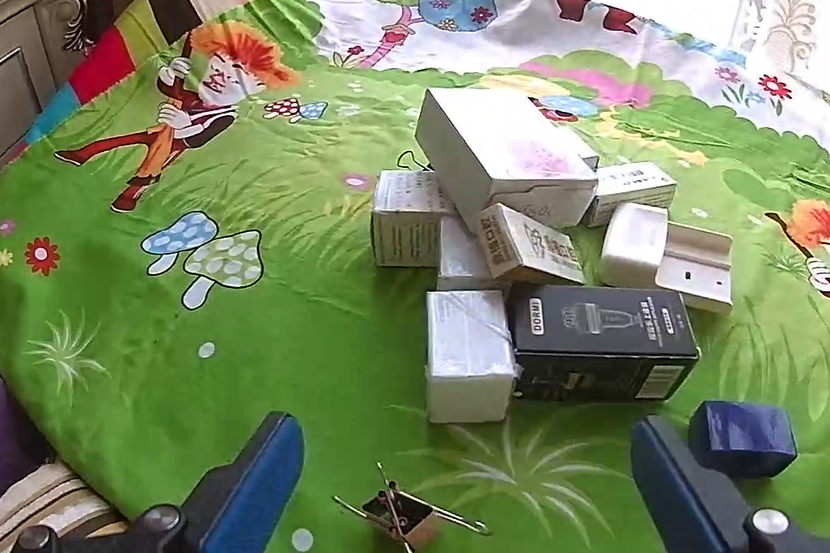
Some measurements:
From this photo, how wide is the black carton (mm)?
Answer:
Just about 52mm.
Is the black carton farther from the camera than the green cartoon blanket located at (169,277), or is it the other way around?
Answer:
the green cartoon blanket
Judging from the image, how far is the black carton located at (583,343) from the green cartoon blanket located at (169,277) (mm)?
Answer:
I get 237mm.
